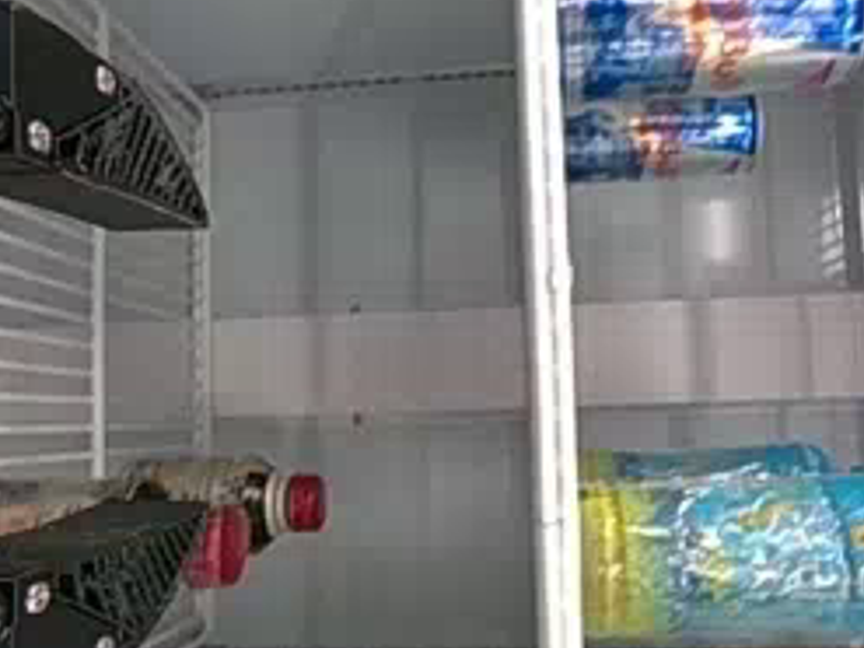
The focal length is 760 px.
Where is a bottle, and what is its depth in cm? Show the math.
Position in the image: (281, 499)
Opposite edges: (132, 466), (323, 526)
Apparent size = √((323 - 132)² + (526 - 466)²) = 200 px
Real size ≈ 13.3 cm
Depth = focal length × real size / apparent size = 760 × 13.3 / 200 = 50.5 cm
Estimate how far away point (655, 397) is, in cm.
60.8
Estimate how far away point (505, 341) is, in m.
0.622
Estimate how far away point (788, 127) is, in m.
0.632
